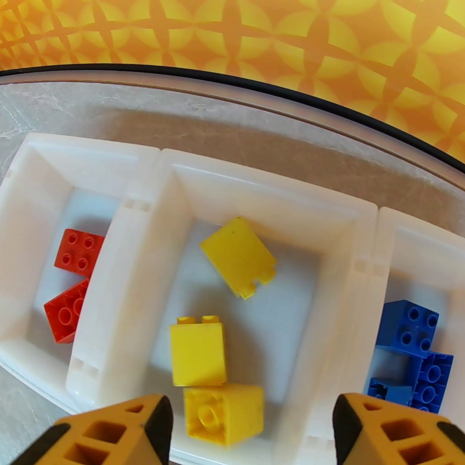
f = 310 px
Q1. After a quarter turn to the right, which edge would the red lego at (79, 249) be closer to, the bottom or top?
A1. Top

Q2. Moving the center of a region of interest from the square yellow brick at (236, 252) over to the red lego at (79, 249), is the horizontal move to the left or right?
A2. Left

